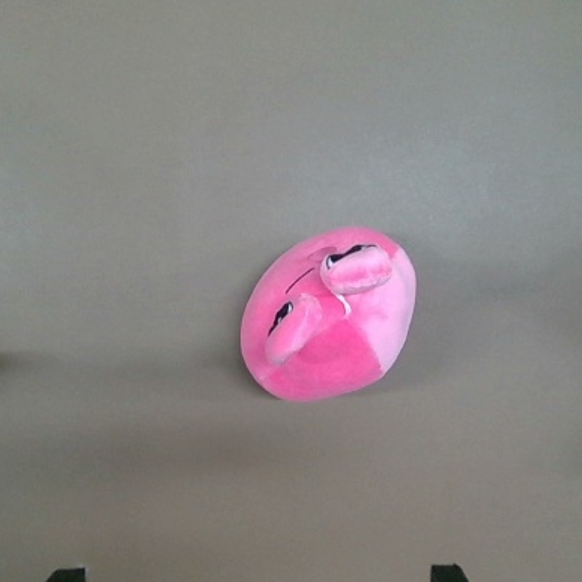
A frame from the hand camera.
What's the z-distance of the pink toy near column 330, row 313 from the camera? roughly 49.3 centimetres
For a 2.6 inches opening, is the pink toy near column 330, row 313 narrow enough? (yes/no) no
